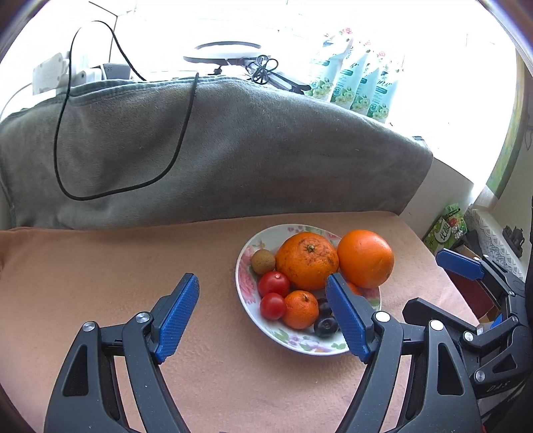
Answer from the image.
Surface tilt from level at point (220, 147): 62°
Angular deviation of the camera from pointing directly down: 50°
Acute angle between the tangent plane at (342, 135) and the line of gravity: 5°
